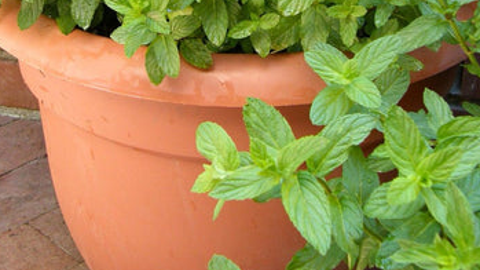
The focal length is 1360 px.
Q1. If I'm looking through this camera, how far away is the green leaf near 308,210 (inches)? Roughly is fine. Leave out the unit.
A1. 38

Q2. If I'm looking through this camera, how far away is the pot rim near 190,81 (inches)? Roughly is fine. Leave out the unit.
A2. 46

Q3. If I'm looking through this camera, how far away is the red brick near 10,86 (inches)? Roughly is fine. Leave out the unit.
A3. 72

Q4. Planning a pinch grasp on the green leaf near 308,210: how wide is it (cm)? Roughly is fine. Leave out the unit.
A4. 3

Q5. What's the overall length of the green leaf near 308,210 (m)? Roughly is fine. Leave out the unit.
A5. 0.06

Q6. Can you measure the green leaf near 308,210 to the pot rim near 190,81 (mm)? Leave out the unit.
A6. 230

